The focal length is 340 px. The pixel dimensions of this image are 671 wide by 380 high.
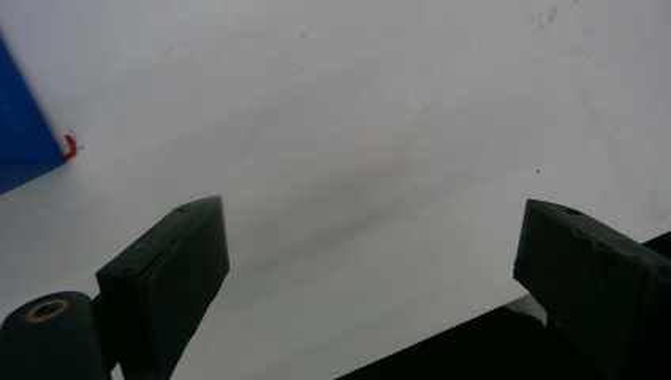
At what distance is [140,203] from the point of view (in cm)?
15.2

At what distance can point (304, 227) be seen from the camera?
0.158 meters

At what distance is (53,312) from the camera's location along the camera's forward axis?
0.188ft

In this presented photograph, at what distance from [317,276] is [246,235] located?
0.038m

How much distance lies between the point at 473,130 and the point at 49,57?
0.187 metres

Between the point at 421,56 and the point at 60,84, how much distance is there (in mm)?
157

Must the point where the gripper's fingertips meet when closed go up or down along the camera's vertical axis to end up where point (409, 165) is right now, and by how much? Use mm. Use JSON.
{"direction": "up", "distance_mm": 19}

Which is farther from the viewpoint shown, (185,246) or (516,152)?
(516,152)

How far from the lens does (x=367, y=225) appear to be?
16.0cm

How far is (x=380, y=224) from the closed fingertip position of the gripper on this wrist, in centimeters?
4.8

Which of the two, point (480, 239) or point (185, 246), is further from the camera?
point (480, 239)

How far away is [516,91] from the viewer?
0.516 feet

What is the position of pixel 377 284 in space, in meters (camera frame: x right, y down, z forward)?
(0.020, 0.044, 0.163)

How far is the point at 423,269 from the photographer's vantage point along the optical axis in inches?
6.43

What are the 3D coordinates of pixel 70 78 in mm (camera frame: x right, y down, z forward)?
(-113, -48, 145)

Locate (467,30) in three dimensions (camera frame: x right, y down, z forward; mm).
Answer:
(59, -72, 153)

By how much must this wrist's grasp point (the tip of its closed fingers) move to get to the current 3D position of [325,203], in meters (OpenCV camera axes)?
(-0.014, -0.002, 0.044)

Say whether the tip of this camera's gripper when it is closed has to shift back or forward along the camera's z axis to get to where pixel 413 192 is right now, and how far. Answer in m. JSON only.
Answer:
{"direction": "forward", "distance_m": 0.046}

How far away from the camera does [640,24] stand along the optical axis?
0.157 m

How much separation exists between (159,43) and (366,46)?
89mm

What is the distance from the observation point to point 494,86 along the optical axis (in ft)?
0.513

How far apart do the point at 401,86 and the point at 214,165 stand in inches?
3.57

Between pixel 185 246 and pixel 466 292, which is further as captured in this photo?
pixel 466 292

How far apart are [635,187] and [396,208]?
0.386 feet

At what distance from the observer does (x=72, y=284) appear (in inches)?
6.08
